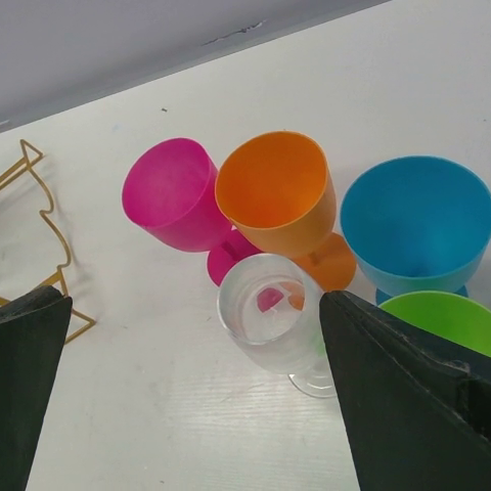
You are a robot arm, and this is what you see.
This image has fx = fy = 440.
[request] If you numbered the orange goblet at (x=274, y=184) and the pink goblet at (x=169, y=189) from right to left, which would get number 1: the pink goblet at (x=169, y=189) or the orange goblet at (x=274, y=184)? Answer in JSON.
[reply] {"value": "the orange goblet"}
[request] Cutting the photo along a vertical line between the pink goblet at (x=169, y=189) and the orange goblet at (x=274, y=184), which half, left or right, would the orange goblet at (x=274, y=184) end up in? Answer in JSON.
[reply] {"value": "right"}
